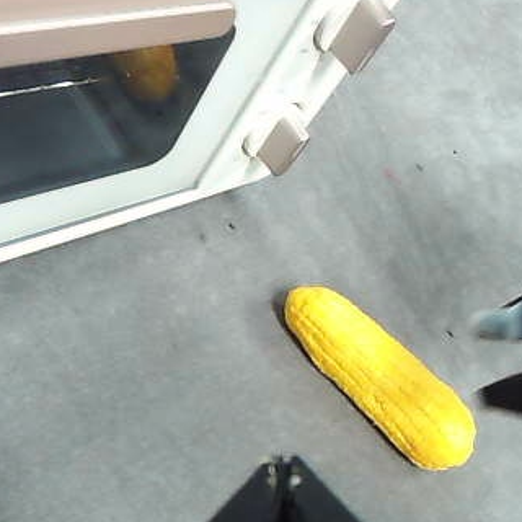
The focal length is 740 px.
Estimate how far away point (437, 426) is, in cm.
40.3
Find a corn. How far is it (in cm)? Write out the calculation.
Pixel: (413, 408)
Opposite edges: (295, 289), (465, 460)
Size in pixels = √((465 − 295)² + (460 − 289)²) = 241 px
Actual size ≈ 13.5 cm
Distance = focal length × actual size ÷ size in pixels = 740 × 13.5 ÷ 241 = 41.5 cm
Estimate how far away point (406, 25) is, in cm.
66.0
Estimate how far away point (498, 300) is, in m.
0.54
